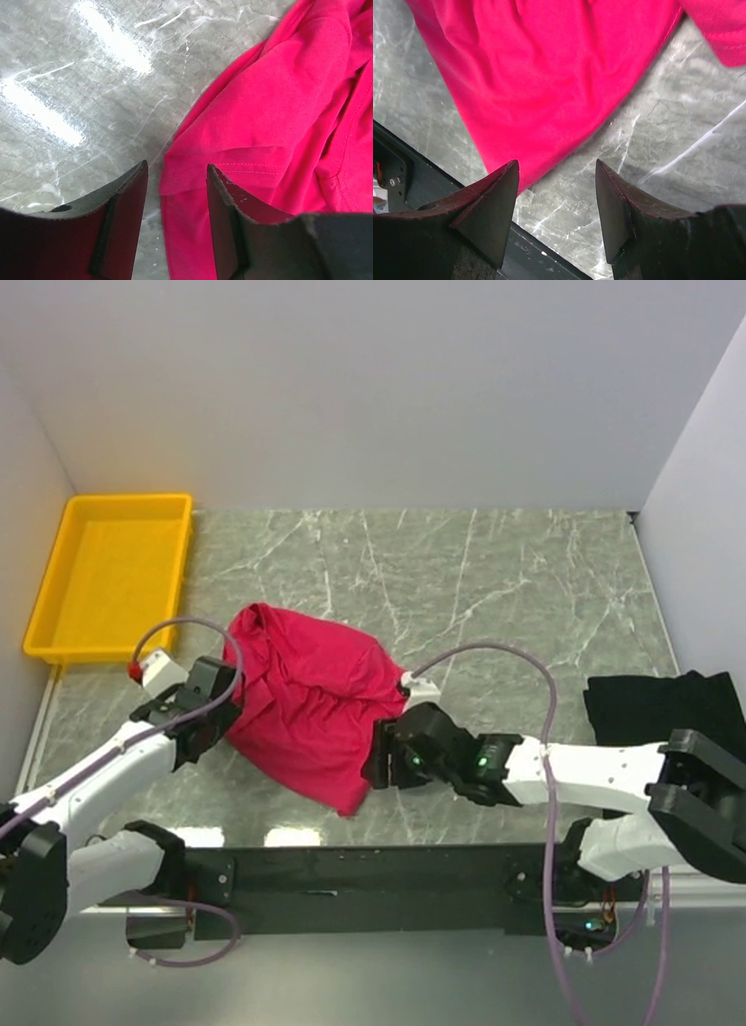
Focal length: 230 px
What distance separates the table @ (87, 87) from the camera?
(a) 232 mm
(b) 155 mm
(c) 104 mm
(b)
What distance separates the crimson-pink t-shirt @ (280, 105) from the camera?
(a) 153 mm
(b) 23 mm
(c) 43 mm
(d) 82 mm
(a)
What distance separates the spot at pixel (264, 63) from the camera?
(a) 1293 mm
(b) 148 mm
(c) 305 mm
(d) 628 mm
(b)
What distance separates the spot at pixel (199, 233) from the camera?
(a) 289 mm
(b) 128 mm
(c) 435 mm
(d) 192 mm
(d)
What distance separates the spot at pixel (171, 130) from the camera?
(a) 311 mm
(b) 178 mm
(b)
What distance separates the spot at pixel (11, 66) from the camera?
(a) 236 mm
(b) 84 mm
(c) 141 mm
(c)
